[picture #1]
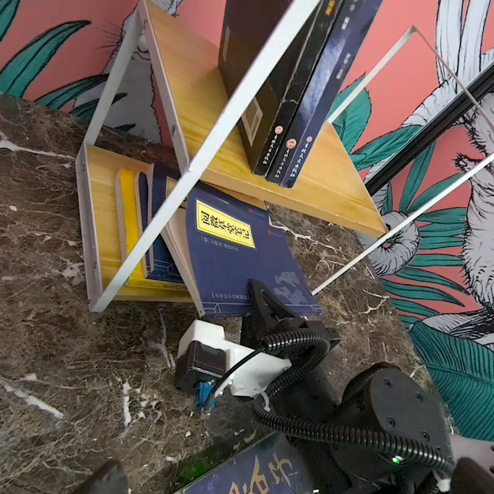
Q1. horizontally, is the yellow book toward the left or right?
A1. left

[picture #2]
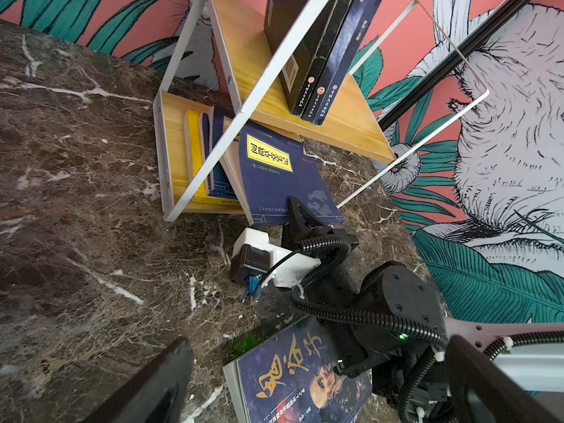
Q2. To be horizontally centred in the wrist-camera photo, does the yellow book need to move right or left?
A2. right

